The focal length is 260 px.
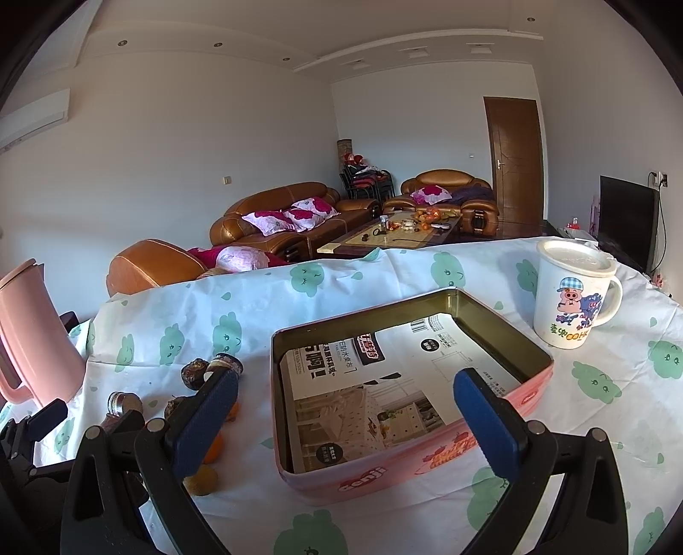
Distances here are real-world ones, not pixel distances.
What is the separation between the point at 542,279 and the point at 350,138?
15.563 ft

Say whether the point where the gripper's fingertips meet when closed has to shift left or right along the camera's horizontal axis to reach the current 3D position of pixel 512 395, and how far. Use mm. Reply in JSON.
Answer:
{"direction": "right", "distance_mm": 103}

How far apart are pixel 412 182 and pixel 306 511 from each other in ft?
13.531

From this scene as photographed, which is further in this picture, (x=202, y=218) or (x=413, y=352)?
(x=202, y=218)

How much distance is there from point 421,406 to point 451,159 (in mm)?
4351

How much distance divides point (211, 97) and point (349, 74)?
103.46 inches

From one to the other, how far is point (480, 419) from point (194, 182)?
9.434 ft

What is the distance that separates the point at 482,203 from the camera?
2.814 meters

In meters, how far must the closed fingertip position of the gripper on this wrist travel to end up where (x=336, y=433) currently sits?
0.087

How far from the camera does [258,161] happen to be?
281.7 centimetres

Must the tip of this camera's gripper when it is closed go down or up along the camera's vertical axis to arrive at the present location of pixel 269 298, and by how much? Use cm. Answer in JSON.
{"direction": "up", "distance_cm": 3.1}

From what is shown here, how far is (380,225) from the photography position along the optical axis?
1.966m

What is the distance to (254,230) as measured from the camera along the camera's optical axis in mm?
2363

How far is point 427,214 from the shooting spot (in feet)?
6.711

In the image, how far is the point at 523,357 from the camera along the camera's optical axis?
0.594 ft

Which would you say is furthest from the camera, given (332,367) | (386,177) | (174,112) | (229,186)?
(386,177)

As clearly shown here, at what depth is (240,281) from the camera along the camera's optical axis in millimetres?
331

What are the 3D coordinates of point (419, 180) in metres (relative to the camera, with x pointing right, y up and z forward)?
(1.138, 1.719, 3.604)

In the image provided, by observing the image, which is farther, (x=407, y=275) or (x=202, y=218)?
(x=202, y=218)

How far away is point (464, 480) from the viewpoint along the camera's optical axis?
0.413ft

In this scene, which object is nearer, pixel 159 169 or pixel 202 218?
pixel 159 169

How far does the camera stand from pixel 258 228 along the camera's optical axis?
233.5 centimetres

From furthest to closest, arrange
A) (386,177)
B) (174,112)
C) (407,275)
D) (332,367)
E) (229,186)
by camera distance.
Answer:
(386,177) > (229,186) > (174,112) > (407,275) > (332,367)

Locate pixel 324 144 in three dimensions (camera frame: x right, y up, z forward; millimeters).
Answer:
(-341, 2489, 3838)

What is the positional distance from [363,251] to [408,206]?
82.38 inches

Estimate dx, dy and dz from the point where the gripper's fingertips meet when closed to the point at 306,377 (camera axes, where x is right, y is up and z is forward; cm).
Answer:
(-3.7, -4.2, 10.8)

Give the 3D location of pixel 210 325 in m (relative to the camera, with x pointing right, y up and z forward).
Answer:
(-0.175, -0.040, 0.308)
